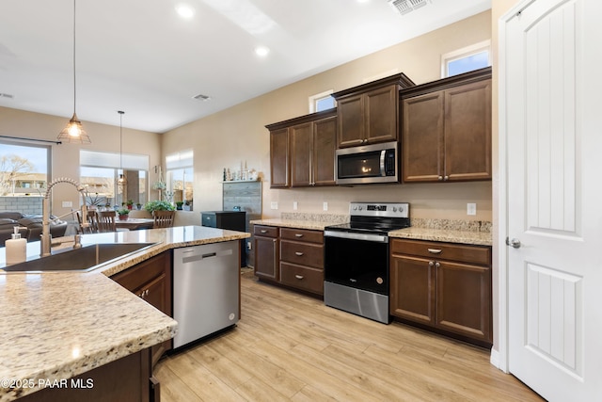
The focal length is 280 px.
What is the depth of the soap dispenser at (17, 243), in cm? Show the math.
Endpoints: (15, 226), (15, 263)
Actual size ≈ 18.2 cm
Apparent size = 263 - 226 = 37 px
Depth = focal length · actual size / apparent size = 280 · 18.2 / 37 = 137.7 cm
